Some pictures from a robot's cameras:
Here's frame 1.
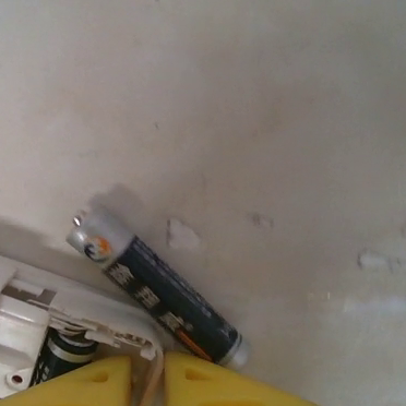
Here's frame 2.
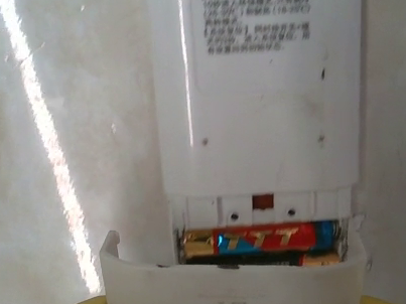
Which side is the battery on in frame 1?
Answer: left
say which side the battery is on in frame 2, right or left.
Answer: right
